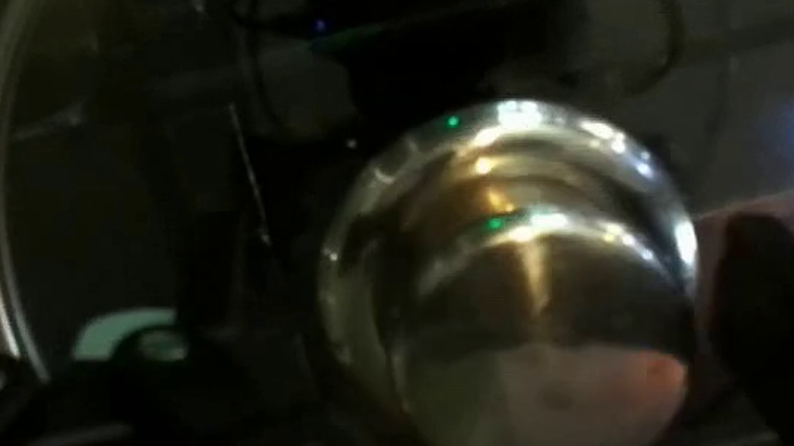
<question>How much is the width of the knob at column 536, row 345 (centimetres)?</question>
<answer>The knob at column 536, row 345: about 5.7 cm.</answer>
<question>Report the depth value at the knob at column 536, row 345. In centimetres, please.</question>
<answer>Roughly 15.2 cm.</answer>
